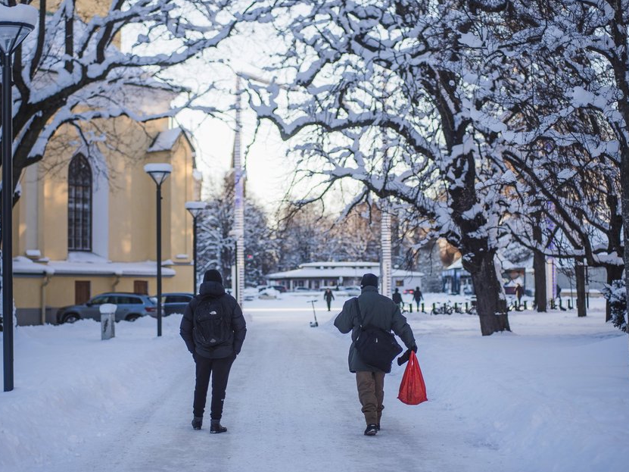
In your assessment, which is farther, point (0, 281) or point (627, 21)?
point (0, 281)

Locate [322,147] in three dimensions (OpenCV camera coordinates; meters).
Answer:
(0.20, -2.31, 20.71)

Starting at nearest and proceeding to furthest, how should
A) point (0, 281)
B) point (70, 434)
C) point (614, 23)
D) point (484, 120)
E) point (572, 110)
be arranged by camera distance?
1. point (70, 434)
2. point (614, 23)
3. point (572, 110)
4. point (484, 120)
5. point (0, 281)

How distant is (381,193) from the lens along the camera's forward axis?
2066cm

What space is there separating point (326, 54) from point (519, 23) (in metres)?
6.38

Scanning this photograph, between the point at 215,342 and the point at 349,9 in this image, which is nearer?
the point at 215,342

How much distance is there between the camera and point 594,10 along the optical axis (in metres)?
11.8

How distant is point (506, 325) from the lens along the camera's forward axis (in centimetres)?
2253

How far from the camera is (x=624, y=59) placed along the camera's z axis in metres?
11.0

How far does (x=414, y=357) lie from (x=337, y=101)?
38.1 ft

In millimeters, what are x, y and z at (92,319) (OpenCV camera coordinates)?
(-10290, 3863, 36618)

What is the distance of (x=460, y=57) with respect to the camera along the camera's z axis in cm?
1723

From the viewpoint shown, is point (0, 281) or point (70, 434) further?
point (0, 281)

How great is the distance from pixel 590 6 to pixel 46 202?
3287cm

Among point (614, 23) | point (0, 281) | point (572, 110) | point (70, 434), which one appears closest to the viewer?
point (70, 434)

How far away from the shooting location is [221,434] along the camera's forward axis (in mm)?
9026

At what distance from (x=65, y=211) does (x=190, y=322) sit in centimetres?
3322

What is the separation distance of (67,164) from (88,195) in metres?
3.30

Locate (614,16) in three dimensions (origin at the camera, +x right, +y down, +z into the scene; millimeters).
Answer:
(4112, -3013, 10945)

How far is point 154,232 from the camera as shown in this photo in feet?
148

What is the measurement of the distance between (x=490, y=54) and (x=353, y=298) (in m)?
6.06

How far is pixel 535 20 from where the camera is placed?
12.5 metres

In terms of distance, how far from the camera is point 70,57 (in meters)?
19.8
